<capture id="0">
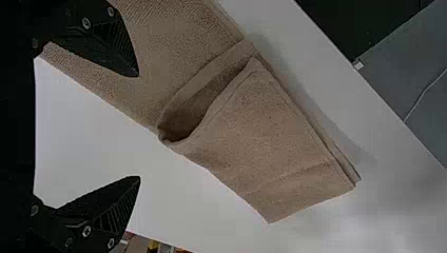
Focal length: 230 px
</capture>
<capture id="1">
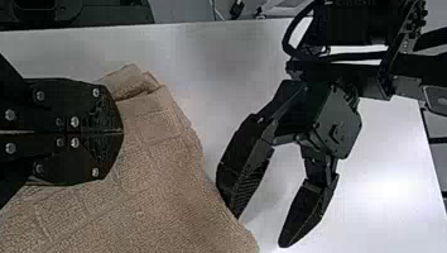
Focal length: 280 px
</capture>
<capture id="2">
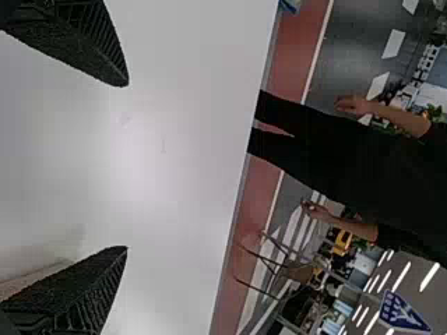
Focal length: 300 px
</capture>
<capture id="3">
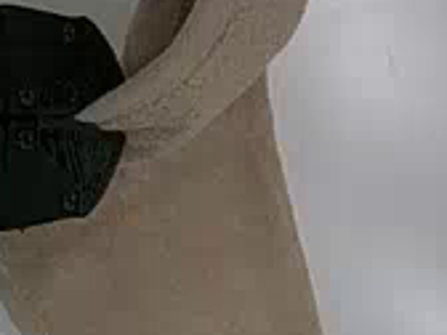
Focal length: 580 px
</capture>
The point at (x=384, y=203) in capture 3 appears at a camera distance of 45.7 cm.
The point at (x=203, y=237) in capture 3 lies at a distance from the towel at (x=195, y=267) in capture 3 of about 2.0 cm.
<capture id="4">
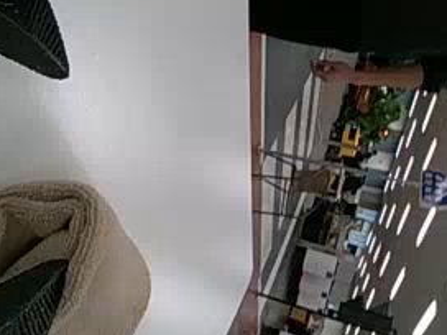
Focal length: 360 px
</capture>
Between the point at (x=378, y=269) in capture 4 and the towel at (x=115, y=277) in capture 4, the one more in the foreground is the towel at (x=115, y=277) in capture 4.
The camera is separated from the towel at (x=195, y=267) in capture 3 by 36.5 cm.
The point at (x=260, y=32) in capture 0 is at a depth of 22.9 cm.
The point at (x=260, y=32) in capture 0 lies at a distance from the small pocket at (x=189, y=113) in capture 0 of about 12.8 cm.
